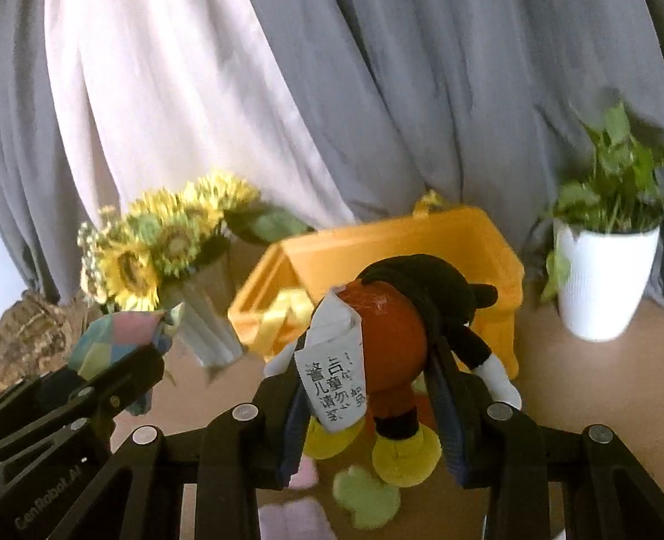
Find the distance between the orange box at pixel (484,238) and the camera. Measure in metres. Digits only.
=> 0.362
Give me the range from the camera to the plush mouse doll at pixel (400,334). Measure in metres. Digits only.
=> 0.103
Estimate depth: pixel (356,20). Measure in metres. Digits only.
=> 0.359
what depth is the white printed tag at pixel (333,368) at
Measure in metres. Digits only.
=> 0.088
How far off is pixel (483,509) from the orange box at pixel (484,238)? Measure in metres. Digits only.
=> 0.283
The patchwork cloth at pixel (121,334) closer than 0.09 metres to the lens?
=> no
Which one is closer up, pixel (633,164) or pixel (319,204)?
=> pixel (633,164)
